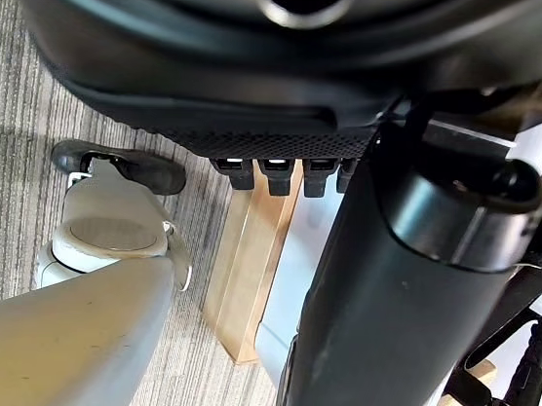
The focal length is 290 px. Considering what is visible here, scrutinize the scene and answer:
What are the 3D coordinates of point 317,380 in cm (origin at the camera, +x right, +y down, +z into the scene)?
(1.2, 4.6, 7.5)

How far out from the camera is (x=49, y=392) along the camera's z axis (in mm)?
106

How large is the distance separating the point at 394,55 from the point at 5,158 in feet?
2.115

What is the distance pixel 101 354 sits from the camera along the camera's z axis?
5.07 inches

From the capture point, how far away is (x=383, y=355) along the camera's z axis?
6.2 centimetres

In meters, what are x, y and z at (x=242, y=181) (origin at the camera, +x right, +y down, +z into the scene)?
(-0.012, -0.009, 0.130)

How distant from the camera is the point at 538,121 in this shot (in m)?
0.046

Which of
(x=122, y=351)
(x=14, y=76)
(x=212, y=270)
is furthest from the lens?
(x=212, y=270)

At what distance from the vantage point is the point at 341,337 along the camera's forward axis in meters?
0.064

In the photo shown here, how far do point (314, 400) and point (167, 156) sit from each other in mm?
549

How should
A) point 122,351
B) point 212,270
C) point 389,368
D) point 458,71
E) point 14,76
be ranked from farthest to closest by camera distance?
point 212,270 > point 14,76 > point 122,351 > point 389,368 > point 458,71

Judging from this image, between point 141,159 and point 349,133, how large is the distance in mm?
531

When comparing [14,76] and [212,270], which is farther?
[212,270]

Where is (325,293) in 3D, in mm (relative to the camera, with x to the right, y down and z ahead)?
(12, 20, 65)

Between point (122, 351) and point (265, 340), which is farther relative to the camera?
point (265, 340)

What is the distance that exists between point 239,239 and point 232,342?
20.3 centimetres

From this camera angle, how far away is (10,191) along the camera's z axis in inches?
20.73

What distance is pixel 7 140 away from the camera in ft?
1.672

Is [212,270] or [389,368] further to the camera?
[212,270]

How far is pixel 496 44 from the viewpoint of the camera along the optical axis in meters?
0.038

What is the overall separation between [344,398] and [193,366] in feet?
2.599

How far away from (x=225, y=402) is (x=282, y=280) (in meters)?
0.547

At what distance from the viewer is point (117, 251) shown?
236mm
